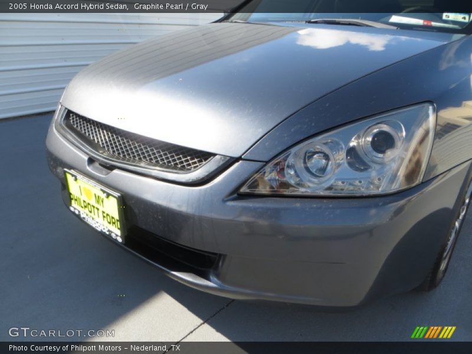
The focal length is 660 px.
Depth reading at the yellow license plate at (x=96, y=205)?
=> 6.9 ft
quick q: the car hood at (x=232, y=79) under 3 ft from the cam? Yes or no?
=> no
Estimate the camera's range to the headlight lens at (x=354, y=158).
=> 6.0 ft
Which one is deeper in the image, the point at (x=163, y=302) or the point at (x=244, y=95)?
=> the point at (x=163, y=302)
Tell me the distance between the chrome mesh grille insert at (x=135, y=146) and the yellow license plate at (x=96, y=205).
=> 0.8 ft
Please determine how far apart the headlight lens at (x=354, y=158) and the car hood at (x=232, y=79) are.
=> 1.5 ft
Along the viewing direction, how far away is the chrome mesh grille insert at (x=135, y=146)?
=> 6.6 ft
